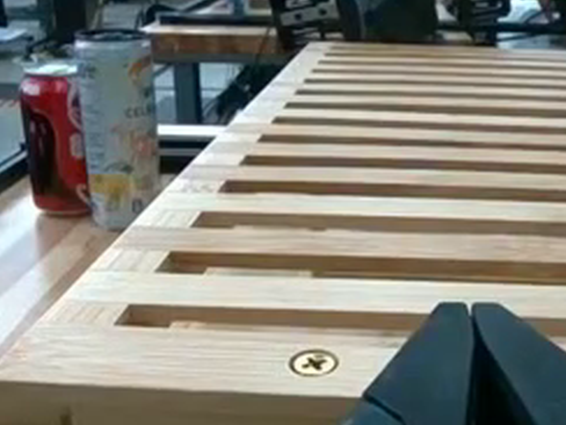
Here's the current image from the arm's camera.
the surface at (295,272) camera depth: 0.178 metres.
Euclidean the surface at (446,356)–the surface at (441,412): 0.015 metres.
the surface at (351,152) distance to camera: 0.257 metres.
